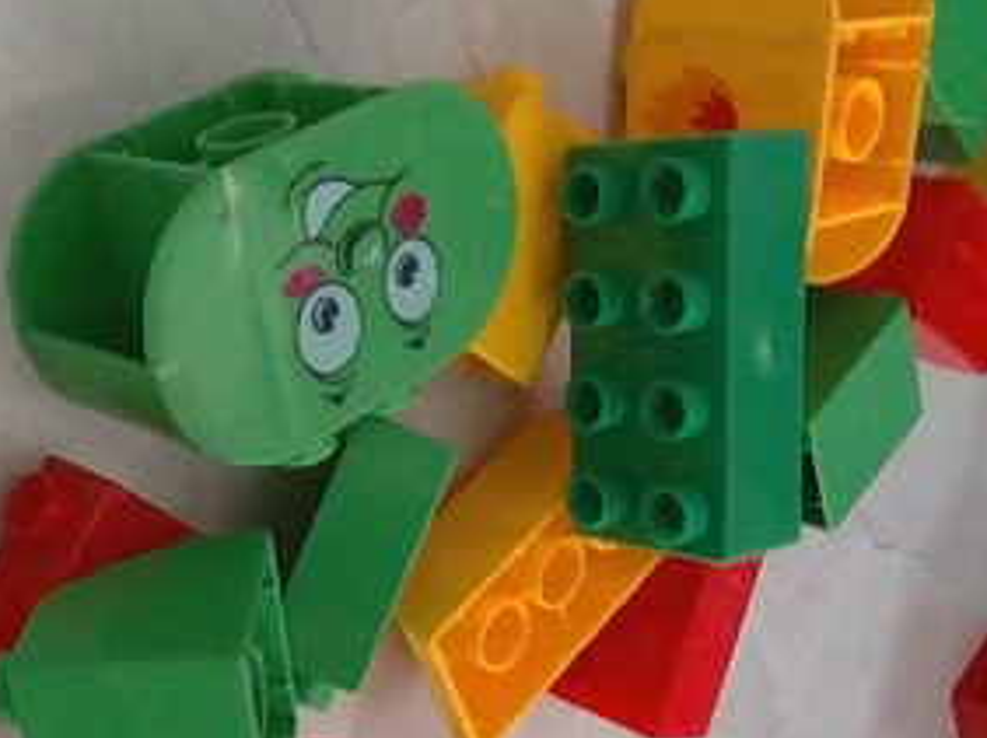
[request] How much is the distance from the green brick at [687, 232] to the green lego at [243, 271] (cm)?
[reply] 7.6 cm.
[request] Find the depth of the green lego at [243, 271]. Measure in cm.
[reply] 16.0 cm.
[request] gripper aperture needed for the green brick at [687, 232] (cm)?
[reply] 3.5 cm.
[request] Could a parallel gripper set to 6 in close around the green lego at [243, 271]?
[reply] Yes.
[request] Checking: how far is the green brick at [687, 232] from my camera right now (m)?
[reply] 0.200 m.
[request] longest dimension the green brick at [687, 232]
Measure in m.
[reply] 0.061 m.
